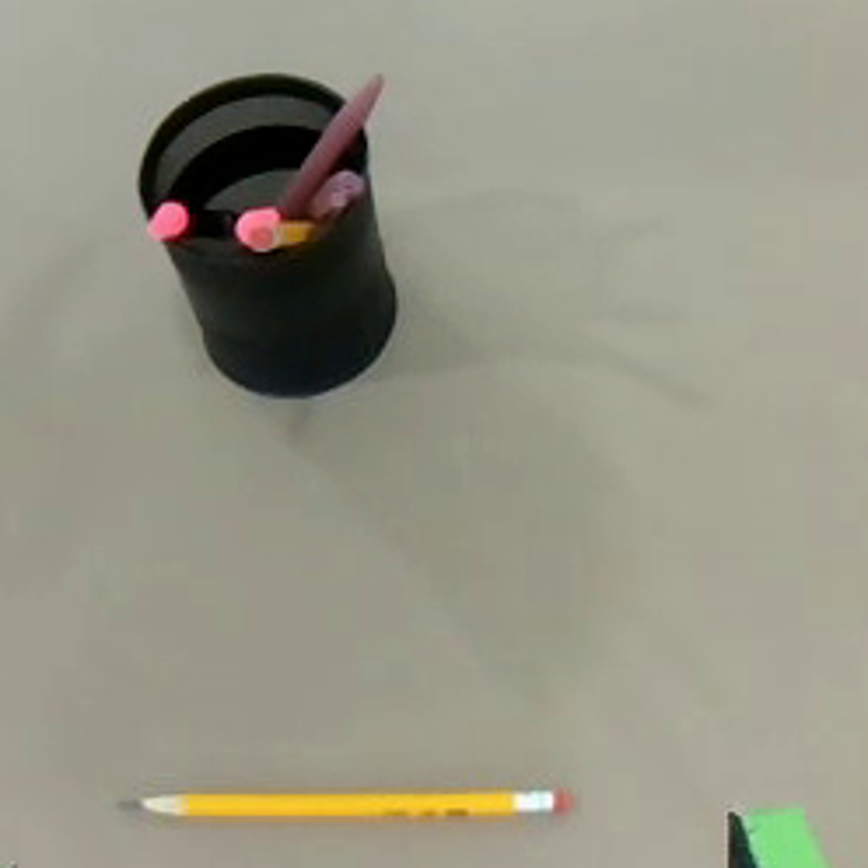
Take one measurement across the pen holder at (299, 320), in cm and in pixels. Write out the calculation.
Real size ≈ 12.4 cm
Opposite edges: (214, 90), (348, 379)
Apparent size = √((348 - 214)² + (379 - 90)²) = 319 px
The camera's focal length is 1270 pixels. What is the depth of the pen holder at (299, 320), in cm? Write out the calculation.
Depth = focal length × real size / apparent size = 1270 × 12.4 / 319 = 49.4 cm
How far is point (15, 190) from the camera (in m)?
0.569
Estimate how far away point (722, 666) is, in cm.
44.8
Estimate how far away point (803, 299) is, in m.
0.499
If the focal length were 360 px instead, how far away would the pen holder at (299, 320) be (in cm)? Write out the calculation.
Depth = focal length × real size / apparent size = 360 × 12.4 / 319 = 14.0 cm
